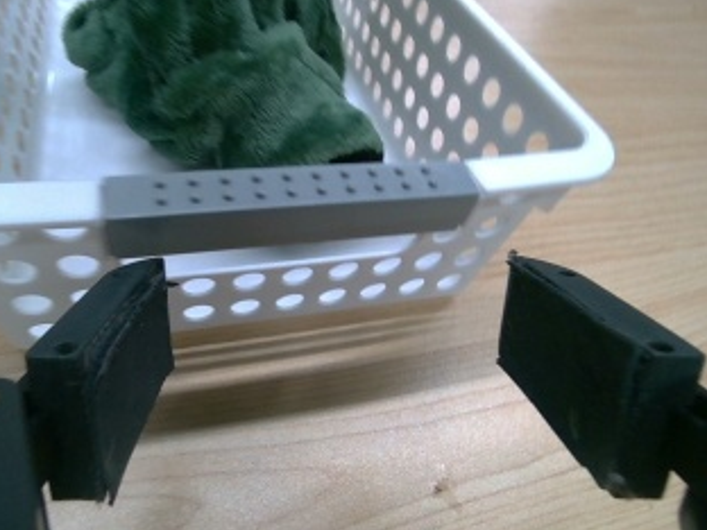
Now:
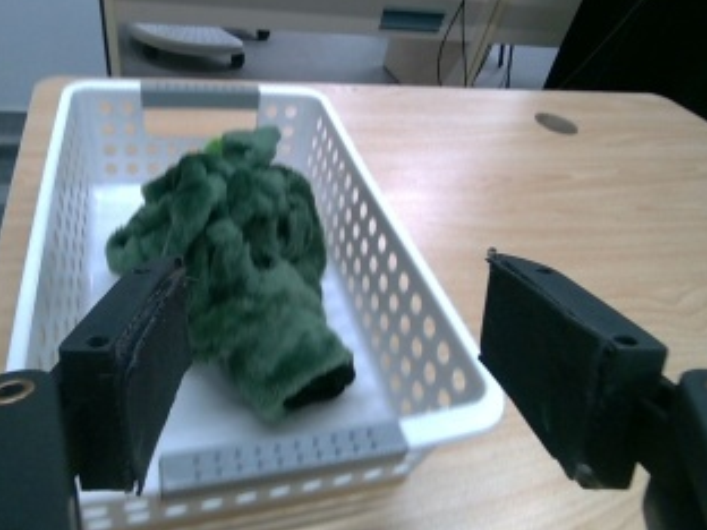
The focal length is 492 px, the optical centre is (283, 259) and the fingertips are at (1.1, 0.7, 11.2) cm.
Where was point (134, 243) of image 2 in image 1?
[97, 18]
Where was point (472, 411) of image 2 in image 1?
[567, 157]
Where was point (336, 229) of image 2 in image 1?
[349, 17]
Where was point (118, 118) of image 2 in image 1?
out of view
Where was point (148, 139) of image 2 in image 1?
out of view
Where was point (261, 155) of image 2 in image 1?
out of view
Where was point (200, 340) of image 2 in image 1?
[180, 108]
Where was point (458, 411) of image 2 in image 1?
[548, 155]
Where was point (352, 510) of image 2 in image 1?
[381, 335]
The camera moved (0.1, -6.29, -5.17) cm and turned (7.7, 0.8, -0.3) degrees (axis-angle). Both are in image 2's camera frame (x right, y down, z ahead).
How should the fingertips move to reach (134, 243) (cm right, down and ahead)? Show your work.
Same point in image 1: (97, 18)
Lens distortion: small
With the camera's turn undone = (97, 18) rotated by (-7.7, -0.8, 0.3) degrees = (100, 93)
Shift in y = 93 - 243 = -150 px
Pixels from centre = 93 - 259 = -166 px
Depth = (focal length · move down - pixels from centre · move ahead) / shift = (492 · (-6.29) - (-166) · (-5.17)) / (-150) = (-3094.68 - 858.22) / (-150) = -3952.9 / (-150) = 26.4 cm
Right of the camera = (x - centre x) · depth / focal length = (134 - 283) · 26.4 / 492 = -8.0 cm
Down from the camera = (y - centre y) · depth / focal length = (243 - 259) · 26.4 / 492 = -0.9 cm
From the fingertips = (right, down, depth) - fingertips = (-8.0, -0.9, 26.4) - (1.1, 0.7, 11.2) = (-9.1, -1.6, 15.2) cm
Between the fingers? no
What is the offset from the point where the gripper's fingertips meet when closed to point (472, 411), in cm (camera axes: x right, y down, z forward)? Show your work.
Same point in image 1: (567, 157)
Lens distortion: small
With the camera's turn undone = (567, 157) rotated by (-7.7, -0.8, 0.3) degrees = (553, 226)
Shift in y = 226 - 411 = -185 px
Pixels from centre = 226 - 259 = -33 px
Depth = (focal length · move down - pixels from centre · move ahead) / shift = (492 · (-6.29) - (-33) · (-5.17)) / (-185) = (-3094.68 - 170.61) / (-185) = -3265.29 / (-185) = 17.7 cm
Right of the camera = (x - centre x) · depth / focal length = (472 - 283) · 17.7 / 492 = 6.8 cm
Down from the camera = (y - centre y) · depth / focal length = (411 - 259) · 17.7 / 492 = 5.5 cm
From the fingertips = (right, down, depth) - fingertips = (6.8, 5.5, 17.7) - (1.1, 0.7, 11.2) = (5.7, 4.8, 6.5) cm
Between the fingers? no
